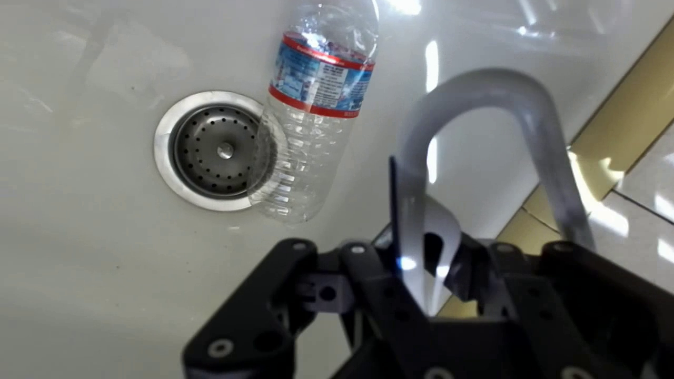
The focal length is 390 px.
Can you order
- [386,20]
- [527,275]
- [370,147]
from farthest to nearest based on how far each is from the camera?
[370,147] > [386,20] > [527,275]

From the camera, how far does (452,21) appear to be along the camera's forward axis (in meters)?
0.270

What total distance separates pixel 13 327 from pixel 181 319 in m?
0.143

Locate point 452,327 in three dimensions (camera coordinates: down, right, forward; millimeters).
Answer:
(31, 25, 87)

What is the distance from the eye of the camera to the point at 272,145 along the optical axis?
0.292 metres

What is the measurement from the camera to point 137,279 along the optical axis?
377mm

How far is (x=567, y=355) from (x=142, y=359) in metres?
0.431

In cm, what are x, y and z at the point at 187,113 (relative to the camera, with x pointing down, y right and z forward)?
(-6.4, -12.6, 31.8)

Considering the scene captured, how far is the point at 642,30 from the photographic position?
0.177 meters

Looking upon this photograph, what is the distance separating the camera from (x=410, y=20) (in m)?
0.286

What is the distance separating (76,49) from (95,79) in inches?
0.91

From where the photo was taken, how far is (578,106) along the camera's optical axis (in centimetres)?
19.7

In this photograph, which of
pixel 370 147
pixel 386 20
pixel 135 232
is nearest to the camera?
pixel 386 20

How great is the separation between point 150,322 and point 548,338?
1.342ft

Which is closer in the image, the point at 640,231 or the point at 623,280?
the point at 623,280

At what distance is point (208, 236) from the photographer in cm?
37.2

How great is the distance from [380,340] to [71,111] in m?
0.320

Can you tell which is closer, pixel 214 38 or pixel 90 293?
pixel 214 38

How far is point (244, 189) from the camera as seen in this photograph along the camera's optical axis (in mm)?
362

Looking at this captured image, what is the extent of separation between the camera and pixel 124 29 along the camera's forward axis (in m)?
0.278

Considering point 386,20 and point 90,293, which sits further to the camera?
point 90,293

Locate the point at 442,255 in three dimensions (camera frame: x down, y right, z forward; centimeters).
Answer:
(2.3, 3.6, 13.6)

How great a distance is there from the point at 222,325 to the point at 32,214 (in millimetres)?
338
